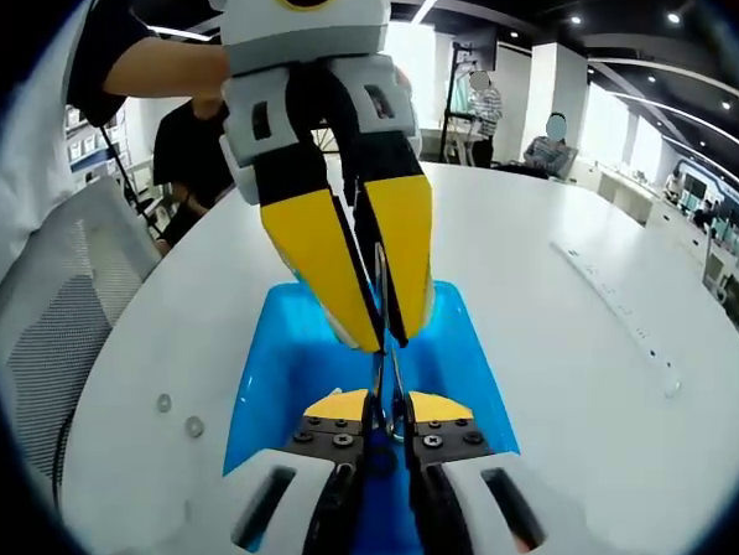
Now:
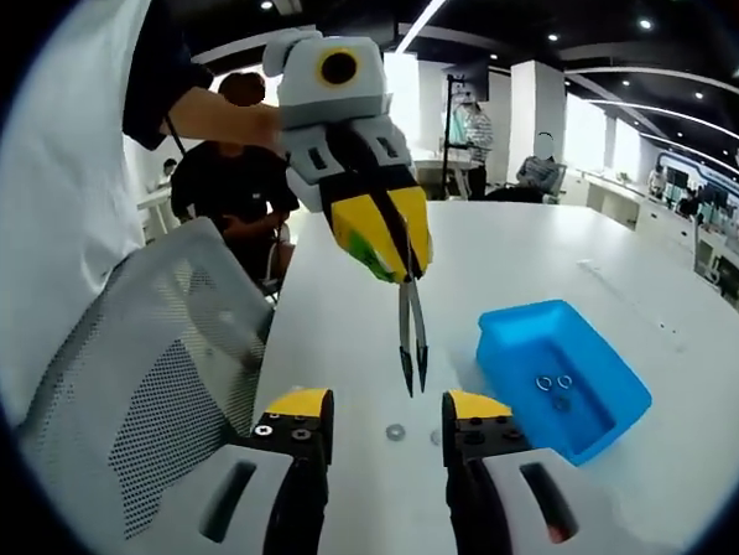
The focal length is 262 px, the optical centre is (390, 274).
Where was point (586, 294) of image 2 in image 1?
[542, 284]
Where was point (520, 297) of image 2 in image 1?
hidden
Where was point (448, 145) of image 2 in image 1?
[449, 114]
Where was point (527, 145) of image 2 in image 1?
[541, 127]
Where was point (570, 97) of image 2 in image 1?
[592, 86]
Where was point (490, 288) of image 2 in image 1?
hidden
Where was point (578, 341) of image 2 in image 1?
[459, 362]
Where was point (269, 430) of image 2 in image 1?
on the gripper
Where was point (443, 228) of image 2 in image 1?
hidden
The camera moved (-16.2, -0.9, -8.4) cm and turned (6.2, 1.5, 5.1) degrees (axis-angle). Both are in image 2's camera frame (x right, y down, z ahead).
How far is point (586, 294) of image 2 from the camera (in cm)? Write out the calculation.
Same point in image 1: (542, 284)
Lens distortion: too large to triangulate
Depth ≈ 35.2 cm
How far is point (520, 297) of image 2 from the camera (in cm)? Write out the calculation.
Same point in image 1: hidden, so can't triangulate
Depth ≈ 35.1 cm
